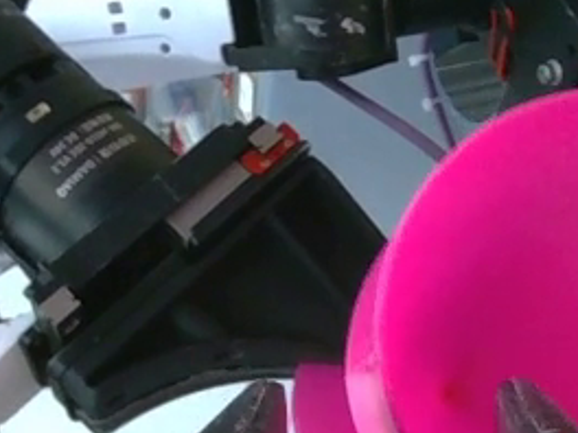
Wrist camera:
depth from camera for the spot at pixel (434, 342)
156 millimetres.
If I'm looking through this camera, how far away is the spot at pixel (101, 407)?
270 millimetres.
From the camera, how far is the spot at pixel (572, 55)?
464 millimetres.
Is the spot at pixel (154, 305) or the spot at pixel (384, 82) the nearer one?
The spot at pixel (154, 305).
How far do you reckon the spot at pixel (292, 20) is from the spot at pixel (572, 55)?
138 millimetres.
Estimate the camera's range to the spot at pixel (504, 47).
516 millimetres.
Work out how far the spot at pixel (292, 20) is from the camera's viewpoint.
457 millimetres.
